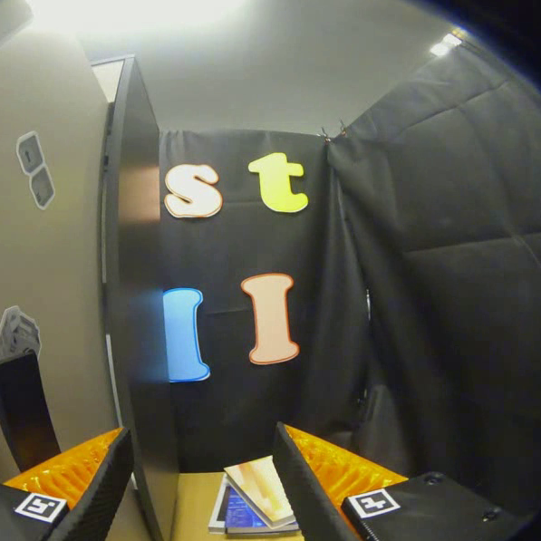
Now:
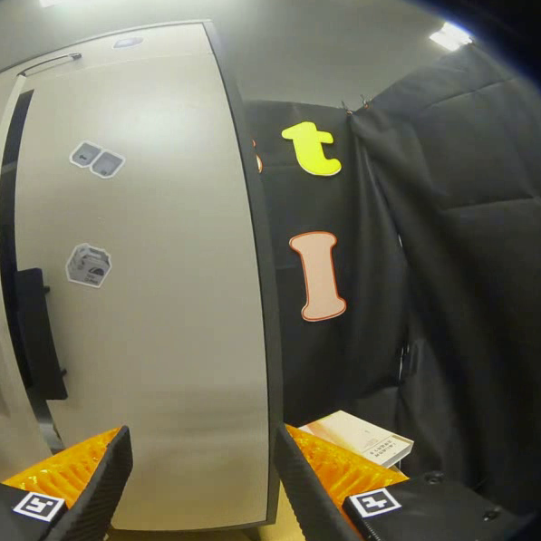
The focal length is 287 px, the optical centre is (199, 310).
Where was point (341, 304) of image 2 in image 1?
[293, 349]
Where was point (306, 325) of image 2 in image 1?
[254, 368]
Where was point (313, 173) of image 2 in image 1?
[277, 210]
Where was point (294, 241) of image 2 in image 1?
[246, 283]
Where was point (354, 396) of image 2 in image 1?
hidden
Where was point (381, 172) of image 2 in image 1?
[351, 207]
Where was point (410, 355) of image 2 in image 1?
[368, 401]
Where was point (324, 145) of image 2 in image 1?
[293, 178]
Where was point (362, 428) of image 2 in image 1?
hidden
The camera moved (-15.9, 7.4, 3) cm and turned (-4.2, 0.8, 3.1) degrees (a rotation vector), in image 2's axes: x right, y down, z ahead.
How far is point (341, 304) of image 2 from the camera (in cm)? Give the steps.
In image 1: (293, 349)
Lens distortion: too large to triangulate
Depth ≈ 81.3 cm
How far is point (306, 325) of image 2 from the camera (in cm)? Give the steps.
In image 1: (254, 368)
Lens distortion: too large to triangulate
Depth ≈ 80.4 cm
